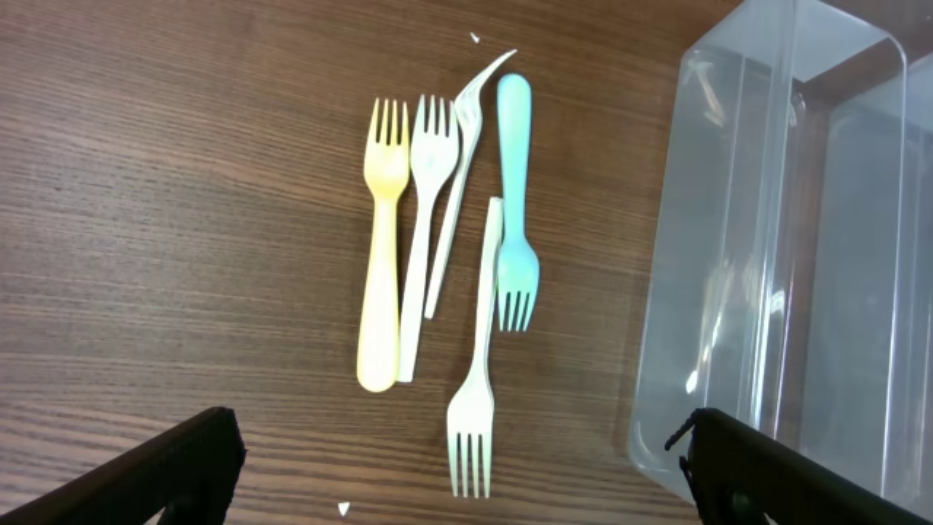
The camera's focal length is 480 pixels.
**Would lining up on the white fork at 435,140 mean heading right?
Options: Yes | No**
No

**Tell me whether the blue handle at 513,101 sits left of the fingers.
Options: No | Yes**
No

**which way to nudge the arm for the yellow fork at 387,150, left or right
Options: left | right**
left

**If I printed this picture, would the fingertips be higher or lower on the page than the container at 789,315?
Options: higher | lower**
lower

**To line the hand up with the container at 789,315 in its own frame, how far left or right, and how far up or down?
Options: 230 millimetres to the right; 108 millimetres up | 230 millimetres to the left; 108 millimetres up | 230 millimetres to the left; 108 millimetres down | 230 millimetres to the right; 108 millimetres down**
230 millimetres to the right; 108 millimetres down

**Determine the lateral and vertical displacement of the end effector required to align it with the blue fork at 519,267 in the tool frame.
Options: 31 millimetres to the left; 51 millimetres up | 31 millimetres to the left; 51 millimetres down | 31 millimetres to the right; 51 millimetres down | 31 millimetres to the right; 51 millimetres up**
31 millimetres to the right; 51 millimetres down

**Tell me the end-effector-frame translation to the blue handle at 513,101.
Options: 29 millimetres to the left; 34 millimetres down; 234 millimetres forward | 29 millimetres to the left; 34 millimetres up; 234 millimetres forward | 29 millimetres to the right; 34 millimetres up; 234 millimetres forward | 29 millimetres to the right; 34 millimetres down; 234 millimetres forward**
29 millimetres to the right; 34 millimetres up; 234 millimetres forward

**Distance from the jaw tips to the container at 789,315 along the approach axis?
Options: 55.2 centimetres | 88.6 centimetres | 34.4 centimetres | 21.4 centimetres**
21.4 centimetres

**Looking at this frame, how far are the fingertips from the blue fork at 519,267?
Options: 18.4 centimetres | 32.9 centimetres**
18.4 centimetres

